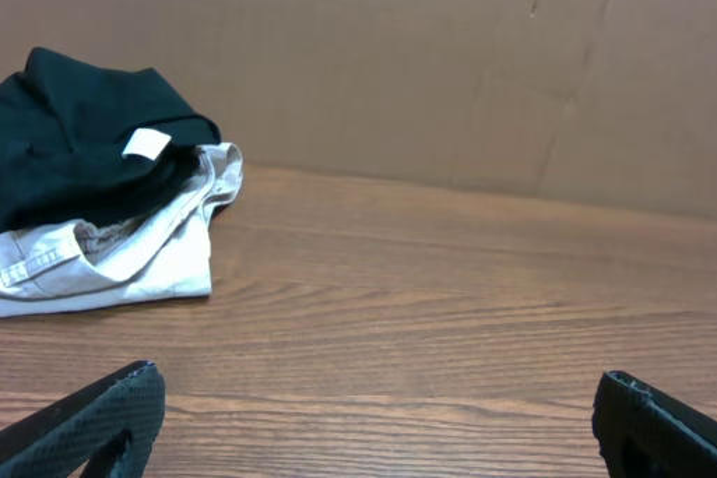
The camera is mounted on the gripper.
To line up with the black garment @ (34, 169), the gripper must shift left.
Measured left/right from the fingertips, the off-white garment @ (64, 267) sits twenty-one centimetres to the left.
